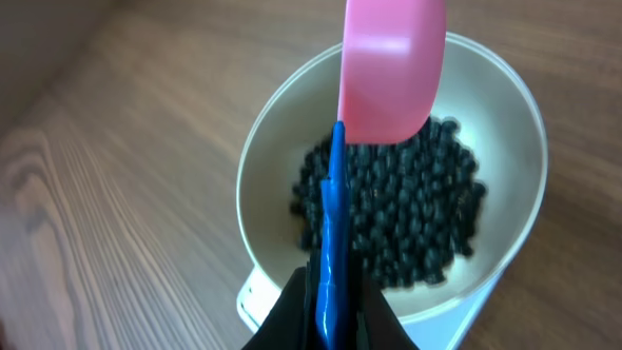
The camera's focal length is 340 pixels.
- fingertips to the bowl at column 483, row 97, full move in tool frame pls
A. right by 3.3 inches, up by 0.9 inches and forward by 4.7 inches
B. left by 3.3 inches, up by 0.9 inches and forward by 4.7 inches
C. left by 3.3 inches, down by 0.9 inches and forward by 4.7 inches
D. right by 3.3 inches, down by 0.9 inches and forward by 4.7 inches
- A
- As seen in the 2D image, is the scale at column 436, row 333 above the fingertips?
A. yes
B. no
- B
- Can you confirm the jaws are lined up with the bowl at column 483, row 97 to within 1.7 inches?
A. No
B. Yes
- A
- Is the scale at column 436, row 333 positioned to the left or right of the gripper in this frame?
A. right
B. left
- A
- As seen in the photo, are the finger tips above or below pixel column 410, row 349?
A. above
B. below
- A
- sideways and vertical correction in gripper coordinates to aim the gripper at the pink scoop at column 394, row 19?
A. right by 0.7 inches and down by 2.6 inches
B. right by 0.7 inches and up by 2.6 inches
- B
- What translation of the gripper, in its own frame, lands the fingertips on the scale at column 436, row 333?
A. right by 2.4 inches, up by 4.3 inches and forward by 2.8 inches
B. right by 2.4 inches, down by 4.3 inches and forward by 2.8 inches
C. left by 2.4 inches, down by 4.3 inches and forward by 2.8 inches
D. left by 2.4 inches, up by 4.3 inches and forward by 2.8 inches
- B
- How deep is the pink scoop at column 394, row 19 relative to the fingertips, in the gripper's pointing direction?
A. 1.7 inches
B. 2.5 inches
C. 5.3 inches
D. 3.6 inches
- A
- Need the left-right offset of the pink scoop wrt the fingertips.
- right by 0.7 inches
